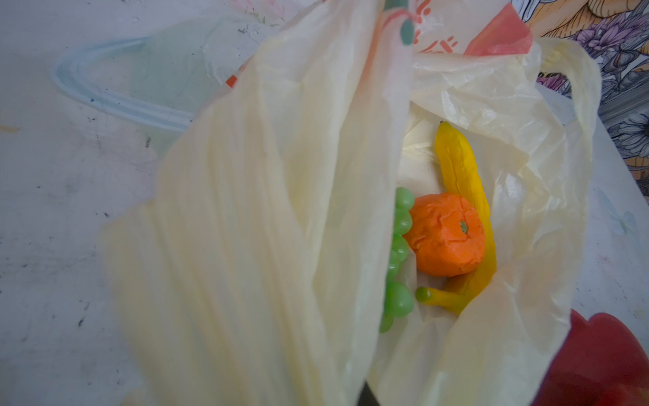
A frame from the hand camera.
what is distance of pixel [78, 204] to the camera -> 5.5 in
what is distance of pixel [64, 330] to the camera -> 4.6 in
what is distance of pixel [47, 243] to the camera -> 5.0 in
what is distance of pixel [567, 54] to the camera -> 8.4 in
